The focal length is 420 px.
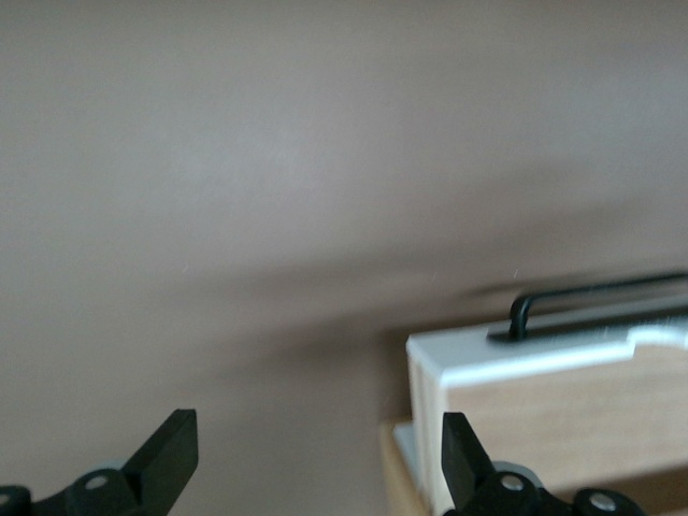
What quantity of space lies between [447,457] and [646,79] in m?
0.516

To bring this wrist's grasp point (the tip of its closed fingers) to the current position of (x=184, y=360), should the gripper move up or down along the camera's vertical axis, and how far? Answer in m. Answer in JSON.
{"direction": "down", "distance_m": 0.039}

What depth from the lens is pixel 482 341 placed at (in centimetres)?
32.6

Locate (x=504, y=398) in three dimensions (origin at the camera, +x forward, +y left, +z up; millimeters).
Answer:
(375, -142, -123)

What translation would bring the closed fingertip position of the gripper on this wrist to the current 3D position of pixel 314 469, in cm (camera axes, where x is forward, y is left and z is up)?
(30.2, 2.7, -17.0)

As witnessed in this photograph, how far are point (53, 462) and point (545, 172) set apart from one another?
0.605 meters

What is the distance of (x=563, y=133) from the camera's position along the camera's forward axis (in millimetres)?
457

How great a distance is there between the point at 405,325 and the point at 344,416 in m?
0.123

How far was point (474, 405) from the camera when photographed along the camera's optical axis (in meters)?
0.371

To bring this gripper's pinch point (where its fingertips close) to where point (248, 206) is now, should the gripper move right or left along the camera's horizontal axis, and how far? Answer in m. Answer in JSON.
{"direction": "left", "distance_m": 0.088}

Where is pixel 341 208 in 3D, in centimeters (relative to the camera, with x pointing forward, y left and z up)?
(43.1, 0.6, 5.6)

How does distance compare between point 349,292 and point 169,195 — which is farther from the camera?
point 349,292

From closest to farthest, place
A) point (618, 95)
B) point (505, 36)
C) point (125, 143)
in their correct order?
point (125, 143) → point (505, 36) → point (618, 95)

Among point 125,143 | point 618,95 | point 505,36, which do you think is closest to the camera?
point 125,143

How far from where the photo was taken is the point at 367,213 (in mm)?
436

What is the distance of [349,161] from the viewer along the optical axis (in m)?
0.426

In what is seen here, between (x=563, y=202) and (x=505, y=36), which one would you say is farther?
(x=563, y=202)

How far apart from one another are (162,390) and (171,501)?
0.335m

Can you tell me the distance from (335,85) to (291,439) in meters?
0.377

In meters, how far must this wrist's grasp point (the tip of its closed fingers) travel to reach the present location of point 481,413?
0.258

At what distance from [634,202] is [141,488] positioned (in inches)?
21.83

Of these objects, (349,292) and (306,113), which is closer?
(306,113)

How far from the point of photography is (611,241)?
485 millimetres

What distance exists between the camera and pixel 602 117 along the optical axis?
1.512 feet

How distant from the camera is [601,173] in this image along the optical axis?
0.471m

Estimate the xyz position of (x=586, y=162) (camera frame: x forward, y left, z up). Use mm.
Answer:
(466, -269, 112)

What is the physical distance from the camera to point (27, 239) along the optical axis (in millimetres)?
391
